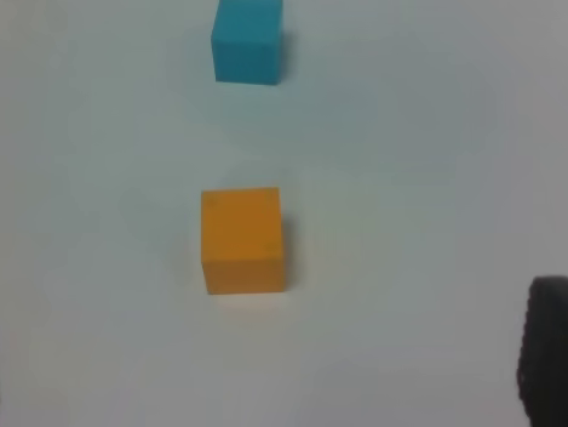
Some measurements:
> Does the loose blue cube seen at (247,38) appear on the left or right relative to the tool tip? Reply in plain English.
The loose blue cube seen at (247,38) is positioned to the gripper's right.
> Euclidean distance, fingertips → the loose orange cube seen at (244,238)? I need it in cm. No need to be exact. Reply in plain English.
The gap from the gripper tips to the loose orange cube seen at (244,238) is around 24 cm.
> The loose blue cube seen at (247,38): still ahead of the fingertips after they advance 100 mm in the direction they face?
Yes.
